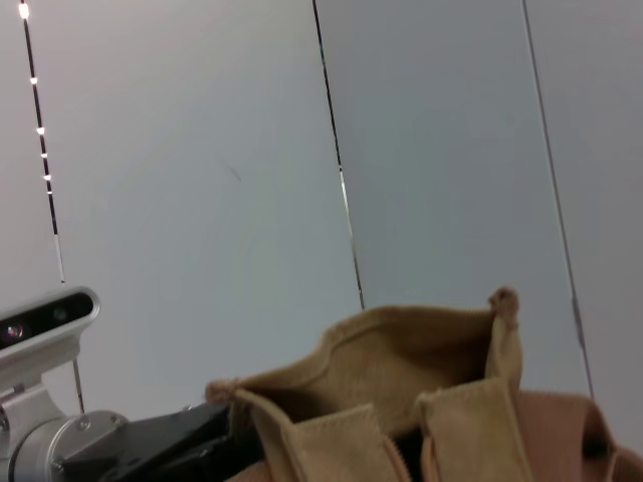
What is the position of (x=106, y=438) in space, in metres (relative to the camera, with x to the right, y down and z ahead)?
(-0.105, 0.093, 0.291)

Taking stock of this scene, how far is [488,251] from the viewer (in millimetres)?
639

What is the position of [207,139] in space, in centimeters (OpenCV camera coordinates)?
(-16.0, -13.7, 80.6)

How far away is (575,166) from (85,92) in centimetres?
56.3

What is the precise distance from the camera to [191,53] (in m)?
0.803

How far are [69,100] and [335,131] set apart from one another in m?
0.350

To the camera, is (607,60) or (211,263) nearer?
(607,60)

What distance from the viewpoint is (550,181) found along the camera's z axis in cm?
56.2

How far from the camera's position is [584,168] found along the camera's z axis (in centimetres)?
53.0

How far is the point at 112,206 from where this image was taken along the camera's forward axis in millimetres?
752

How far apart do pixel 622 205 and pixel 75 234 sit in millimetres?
590

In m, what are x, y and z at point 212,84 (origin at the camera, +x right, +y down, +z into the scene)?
(-0.155, -0.210, 0.813)

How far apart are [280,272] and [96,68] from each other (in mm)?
346

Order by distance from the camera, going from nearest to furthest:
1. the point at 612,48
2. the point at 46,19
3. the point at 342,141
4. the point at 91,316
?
the point at 91,316, the point at 612,48, the point at 46,19, the point at 342,141

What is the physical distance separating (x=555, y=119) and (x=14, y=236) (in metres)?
0.594

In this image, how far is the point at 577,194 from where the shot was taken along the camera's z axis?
1.769 ft

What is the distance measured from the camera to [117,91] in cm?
76.1

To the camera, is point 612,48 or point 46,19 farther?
point 46,19

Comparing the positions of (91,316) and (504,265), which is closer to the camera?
(91,316)

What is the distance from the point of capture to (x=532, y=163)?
57.5cm

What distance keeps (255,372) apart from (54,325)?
1.652ft

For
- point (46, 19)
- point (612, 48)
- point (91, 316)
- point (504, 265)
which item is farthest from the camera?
point (46, 19)

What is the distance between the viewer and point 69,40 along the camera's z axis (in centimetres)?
74.0
